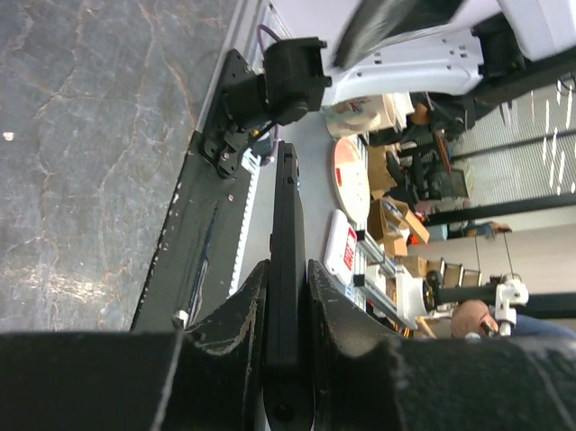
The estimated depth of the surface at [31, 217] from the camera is 26.8 cm.
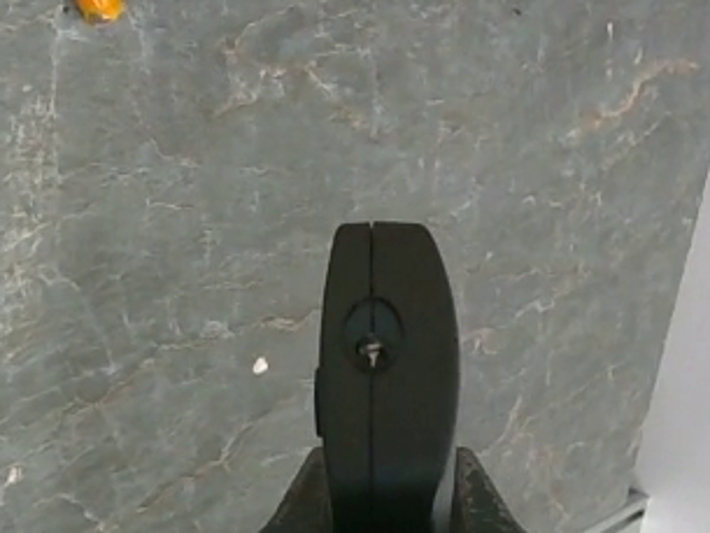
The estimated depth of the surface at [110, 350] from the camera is 27.6 cm.
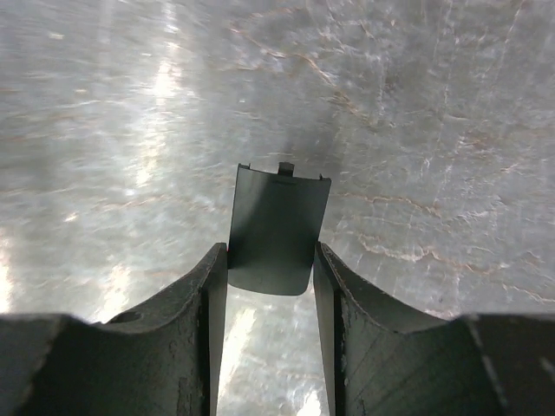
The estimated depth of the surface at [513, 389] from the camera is 3.1 cm.
